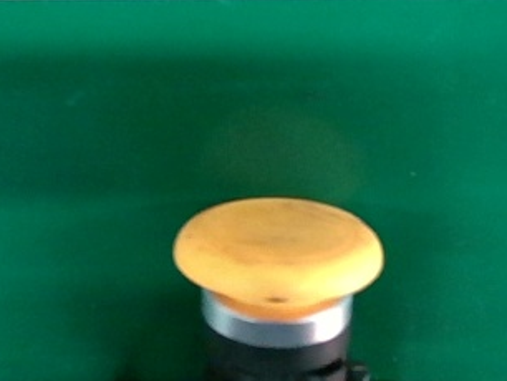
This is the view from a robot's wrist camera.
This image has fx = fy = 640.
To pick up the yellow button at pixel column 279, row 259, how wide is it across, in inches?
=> 1.5 in.
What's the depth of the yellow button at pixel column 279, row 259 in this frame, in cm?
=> 11.3 cm.
